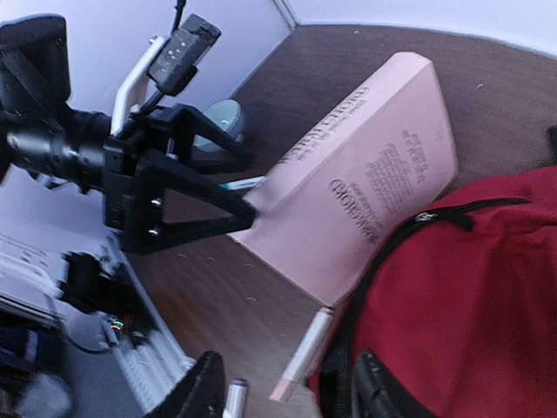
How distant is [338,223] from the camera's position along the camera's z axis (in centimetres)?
24.9

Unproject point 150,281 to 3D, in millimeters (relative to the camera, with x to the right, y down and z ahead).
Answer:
(-235, 133, 481)

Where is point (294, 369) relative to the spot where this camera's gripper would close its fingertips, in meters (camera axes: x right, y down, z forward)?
(0.011, 0.126, 0.202)

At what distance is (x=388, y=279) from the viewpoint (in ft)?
0.743

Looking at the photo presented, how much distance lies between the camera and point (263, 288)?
37.1 cm

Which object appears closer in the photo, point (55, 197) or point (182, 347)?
point (182, 347)

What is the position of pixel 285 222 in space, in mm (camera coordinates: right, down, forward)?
(2, 12, 222)

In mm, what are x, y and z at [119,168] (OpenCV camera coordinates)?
(-98, -23, 158)

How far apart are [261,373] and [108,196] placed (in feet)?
0.879

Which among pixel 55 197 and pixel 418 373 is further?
pixel 55 197

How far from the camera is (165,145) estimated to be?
0.206 meters

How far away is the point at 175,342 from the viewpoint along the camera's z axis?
1.292 ft

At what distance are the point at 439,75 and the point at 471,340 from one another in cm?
39.6

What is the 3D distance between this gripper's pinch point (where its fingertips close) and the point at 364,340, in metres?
0.128

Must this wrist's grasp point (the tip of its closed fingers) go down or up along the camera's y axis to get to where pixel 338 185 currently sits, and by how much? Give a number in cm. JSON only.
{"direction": "up", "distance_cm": 7.2}

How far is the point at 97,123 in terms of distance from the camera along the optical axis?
18.0 cm

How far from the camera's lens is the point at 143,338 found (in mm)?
424

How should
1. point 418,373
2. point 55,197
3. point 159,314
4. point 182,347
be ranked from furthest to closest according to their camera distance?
point 55,197 → point 159,314 → point 182,347 → point 418,373

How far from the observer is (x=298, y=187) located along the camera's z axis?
8.36 inches

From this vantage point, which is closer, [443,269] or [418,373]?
[418,373]

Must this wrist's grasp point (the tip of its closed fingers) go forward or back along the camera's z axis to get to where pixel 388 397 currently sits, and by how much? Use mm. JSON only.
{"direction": "back", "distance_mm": 32}

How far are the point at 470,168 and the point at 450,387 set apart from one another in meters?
0.257

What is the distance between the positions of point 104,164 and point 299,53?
22.47 inches

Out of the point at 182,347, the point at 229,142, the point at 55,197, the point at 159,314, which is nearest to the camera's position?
the point at 229,142

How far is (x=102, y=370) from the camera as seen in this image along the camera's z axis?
1.424 ft

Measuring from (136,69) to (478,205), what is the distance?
0.295 meters

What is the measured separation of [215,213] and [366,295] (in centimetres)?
13.3
